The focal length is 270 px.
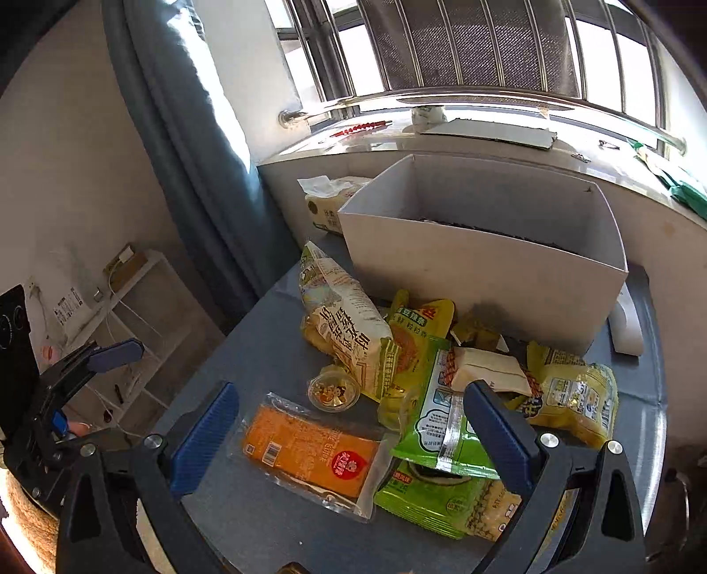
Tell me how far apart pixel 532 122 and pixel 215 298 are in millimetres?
1246

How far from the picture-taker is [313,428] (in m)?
0.228

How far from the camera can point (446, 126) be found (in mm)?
500

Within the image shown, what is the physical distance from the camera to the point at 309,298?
28.0 centimetres

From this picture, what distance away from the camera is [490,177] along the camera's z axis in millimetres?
319

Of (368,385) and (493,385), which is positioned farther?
(368,385)

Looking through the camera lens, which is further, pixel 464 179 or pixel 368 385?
pixel 464 179

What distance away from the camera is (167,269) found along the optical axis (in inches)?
31.15

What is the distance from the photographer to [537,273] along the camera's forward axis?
0.186 meters

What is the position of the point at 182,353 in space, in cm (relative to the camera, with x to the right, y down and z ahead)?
(-75.6, 22.1, 106.4)

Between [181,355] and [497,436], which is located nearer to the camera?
[497,436]

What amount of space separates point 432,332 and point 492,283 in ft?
0.260

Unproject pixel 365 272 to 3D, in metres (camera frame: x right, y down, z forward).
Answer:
(0.020, -0.039, 0.317)

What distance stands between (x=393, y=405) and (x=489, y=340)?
101mm

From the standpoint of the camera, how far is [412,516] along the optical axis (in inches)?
6.15

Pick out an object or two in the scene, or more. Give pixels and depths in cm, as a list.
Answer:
- small jelly cup (334, 391): 23.9 cm
- white box (482, 270): 21.9 cm

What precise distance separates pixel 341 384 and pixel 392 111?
101.3 centimetres

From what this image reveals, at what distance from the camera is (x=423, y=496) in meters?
0.163
